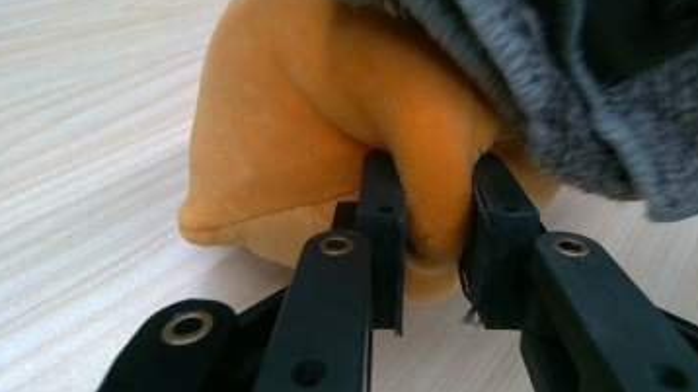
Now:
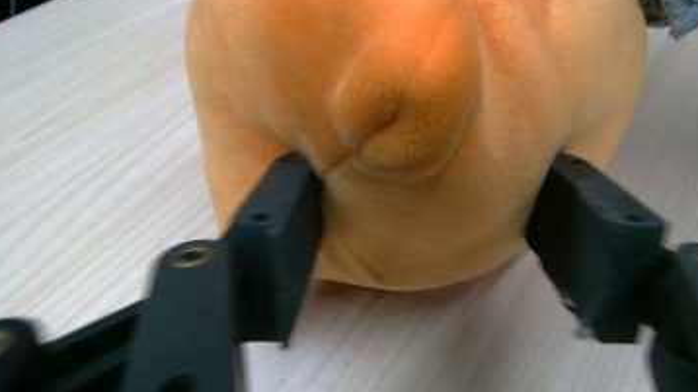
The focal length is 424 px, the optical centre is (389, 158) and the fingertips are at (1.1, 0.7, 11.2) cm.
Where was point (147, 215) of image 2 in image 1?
[97, 158]
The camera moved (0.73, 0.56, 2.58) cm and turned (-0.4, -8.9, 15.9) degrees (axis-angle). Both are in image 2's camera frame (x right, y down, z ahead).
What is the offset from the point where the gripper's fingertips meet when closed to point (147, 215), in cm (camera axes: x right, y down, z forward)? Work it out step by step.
Same point in image 1: (97, 158)
Lens distortion: small
Without the rotation = (97, 158) rotated by (0.4, 8.9, -15.9) degrees = (194, 220)
Disparity in x = 194 - 147 = 47 px
Pixels from centre = 194 - 389 = -195 px
Depth = (focal length * move right - pixels from centre * move ahead) / disparity = (424 * 0.73 - (-195) * 2.58) / 47 = (309.52 - (-503.1)) / 47 = 812.62 / 47 = 17.3 cm
Right of the camera = (x - centre x) * depth / focal length = (147 - 389) * 17.3 / 424 = -9.9 cm
Down from the camera = (y - centre y) * depth / focal length = (215 - 158) * 17.3 / 424 = 2.3 cm
Offset = (right, down, depth) - fingertips = (-9.9, 2.3, 17.3) - (1.1, 0.7, 11.2) = (-11.0, 1.6, 6.1) cm
Would closing now pinch that exact spot? no
